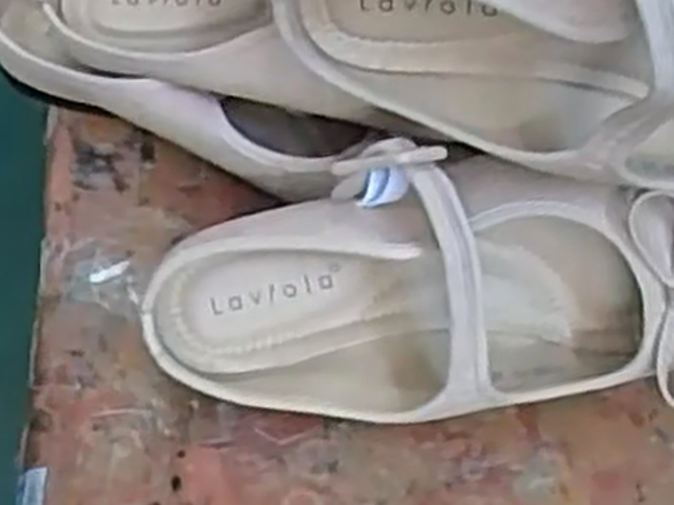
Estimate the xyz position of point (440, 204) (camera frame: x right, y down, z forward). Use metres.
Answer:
(0.033, -0.015, 0.328)

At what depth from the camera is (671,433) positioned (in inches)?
14.84

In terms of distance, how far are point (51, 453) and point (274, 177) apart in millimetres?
131

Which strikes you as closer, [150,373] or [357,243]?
[357,243]

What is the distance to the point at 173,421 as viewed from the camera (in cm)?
38.1

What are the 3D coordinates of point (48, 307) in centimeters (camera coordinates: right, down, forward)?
(-11.2, 2.1, 40.4)

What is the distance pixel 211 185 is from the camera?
42.4cm

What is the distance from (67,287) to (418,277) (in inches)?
5.45

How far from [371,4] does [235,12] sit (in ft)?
0.300

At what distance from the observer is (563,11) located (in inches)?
11.70

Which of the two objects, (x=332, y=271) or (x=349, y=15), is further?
(x=332, y=271)

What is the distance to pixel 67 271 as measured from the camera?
1.340 feet

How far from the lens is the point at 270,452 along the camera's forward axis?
1.226 feet

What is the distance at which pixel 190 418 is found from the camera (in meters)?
0.381

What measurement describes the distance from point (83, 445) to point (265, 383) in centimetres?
7.1

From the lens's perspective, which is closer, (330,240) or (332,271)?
(330,240)

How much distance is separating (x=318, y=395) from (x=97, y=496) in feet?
0.284

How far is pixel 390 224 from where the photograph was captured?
1.143 feet

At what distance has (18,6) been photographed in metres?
0.453

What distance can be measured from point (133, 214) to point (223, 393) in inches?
3.73

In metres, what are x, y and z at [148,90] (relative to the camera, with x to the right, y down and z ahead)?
(-0.072, -0.061, 0.391)
